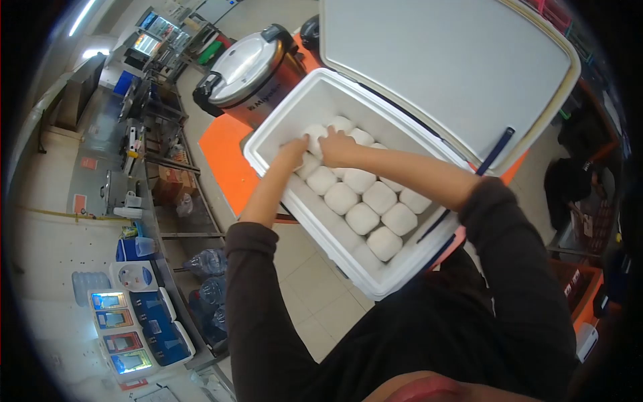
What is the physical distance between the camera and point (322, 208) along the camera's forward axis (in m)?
0.61

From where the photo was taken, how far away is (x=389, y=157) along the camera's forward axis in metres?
0.29

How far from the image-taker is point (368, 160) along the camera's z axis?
0.32 m

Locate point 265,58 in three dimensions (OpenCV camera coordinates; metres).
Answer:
(-0.189, -0.504, 0.546)

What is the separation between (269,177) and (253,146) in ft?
0.56

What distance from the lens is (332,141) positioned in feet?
1.27

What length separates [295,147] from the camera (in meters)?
0.47

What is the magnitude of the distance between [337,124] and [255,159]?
0.28 metres

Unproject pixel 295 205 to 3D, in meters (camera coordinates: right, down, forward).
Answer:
(-0.056, -0.002, 0.438)

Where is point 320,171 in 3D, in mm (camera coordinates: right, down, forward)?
(-3, -105, 619)

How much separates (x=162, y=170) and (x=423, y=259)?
2.47 m

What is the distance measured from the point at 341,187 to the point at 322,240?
0.21m

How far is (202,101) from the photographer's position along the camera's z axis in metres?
0.64

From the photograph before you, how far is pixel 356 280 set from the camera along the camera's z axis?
1.229ft

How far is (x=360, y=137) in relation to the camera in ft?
1.86

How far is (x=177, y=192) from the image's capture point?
1.92 m

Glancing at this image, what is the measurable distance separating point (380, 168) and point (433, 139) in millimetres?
148
